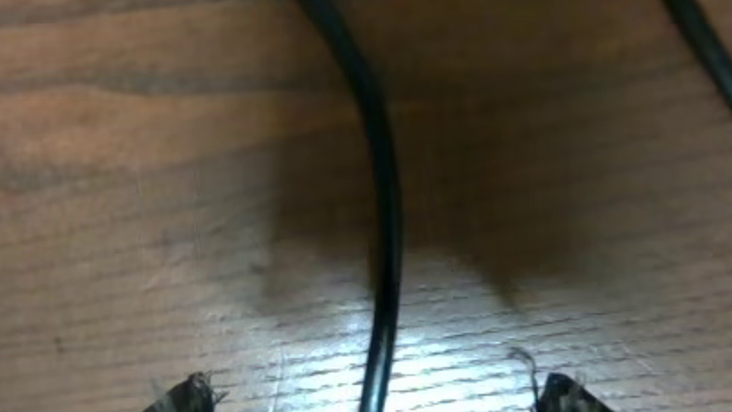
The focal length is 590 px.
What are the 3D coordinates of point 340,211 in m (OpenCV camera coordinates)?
(-0.005, 0.001, 0.123)

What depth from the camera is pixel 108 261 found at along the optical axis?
0.131 m

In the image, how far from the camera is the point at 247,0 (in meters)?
0.119

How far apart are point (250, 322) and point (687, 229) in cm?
9.2

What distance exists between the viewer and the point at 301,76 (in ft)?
0.393

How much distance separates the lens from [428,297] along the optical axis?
0.123m

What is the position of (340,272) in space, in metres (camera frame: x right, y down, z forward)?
(-0.005, 0.014, 0.125)

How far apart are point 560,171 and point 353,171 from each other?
1.62 inches

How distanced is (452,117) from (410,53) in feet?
0.050

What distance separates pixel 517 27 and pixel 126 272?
0.322 ft

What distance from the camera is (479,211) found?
0.119m

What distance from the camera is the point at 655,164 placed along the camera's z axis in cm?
11.3

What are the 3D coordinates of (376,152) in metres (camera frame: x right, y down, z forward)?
(0.002, -0.011, 0.119)

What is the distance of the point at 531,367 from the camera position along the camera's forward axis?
4.81 inches

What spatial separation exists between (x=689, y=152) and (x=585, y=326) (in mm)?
40

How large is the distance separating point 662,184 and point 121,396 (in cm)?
12.8

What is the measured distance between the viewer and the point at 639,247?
11.6 cm

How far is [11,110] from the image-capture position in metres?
0.129
